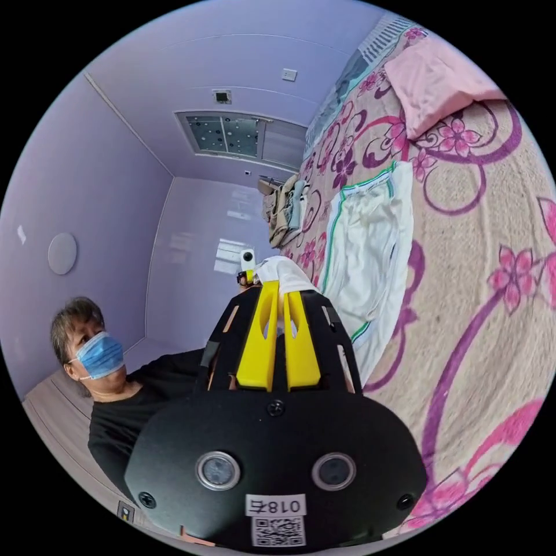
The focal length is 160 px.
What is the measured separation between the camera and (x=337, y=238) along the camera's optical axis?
374 millimetres

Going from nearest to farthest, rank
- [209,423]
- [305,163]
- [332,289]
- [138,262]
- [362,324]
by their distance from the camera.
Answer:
[209,423]
[362,324]
[332,289]
[305,163]
[138,262]

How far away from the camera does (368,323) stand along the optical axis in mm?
226

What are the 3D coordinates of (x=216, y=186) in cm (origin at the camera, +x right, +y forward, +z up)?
(-112.7, 257.6, 178.9)

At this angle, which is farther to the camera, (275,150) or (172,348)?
(172,348)

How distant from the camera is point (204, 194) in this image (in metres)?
2.571

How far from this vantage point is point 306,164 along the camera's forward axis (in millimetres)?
932

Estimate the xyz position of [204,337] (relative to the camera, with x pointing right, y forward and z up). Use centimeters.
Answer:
(-142.1, 285.7, -102.1)

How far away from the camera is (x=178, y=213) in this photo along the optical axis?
8.377 ft

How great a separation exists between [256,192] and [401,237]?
3023mm

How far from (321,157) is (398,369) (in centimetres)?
86.7

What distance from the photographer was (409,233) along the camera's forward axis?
176mm

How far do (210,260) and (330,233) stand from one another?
270.3 cm

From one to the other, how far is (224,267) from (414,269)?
9.383 feet

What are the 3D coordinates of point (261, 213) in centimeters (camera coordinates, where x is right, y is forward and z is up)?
(-30.0, 276.0, 125.5)

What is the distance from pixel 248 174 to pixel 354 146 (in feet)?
7.771

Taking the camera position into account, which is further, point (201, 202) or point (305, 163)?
point (201, 202)

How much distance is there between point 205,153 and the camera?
172.5 cm

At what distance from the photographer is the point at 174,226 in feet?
8.455

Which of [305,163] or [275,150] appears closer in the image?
[305,163]

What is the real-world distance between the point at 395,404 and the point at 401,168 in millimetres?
336

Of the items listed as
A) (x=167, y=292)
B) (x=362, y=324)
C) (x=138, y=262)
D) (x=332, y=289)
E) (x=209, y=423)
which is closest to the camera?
(x=209, y=423)

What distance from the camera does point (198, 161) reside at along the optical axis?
190.9 cm
